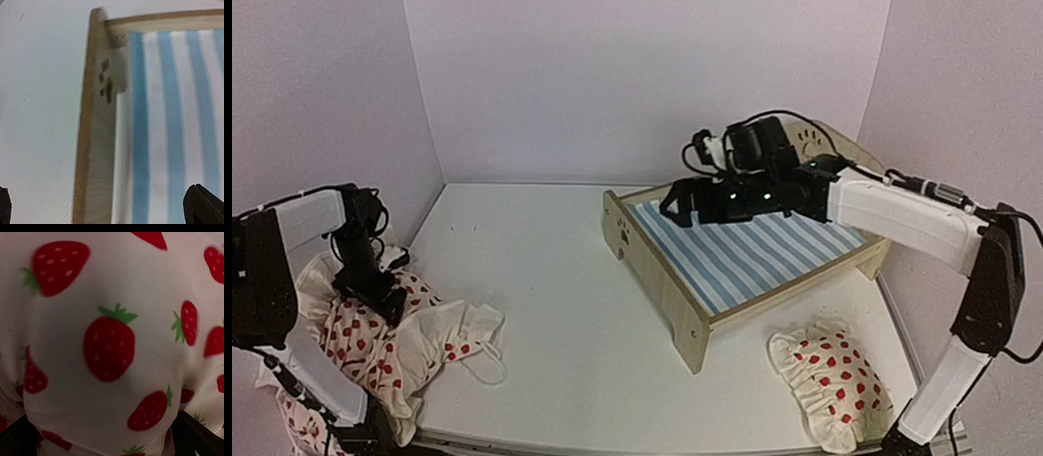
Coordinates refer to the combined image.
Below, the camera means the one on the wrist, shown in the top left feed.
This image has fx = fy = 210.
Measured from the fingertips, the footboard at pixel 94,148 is ninety-eight millimetres away.
